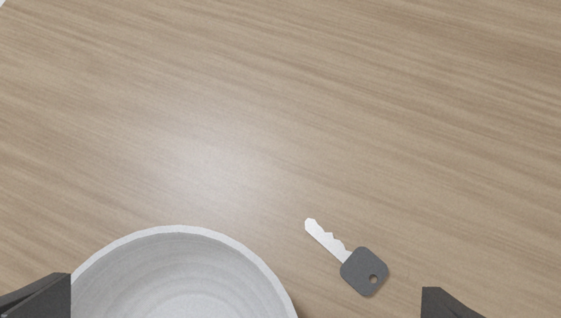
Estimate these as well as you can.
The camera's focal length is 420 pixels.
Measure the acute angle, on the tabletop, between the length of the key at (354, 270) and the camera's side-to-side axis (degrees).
43
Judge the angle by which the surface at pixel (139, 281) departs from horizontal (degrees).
48
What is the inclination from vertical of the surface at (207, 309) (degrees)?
89
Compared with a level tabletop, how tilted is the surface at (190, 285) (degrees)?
36
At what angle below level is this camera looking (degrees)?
68
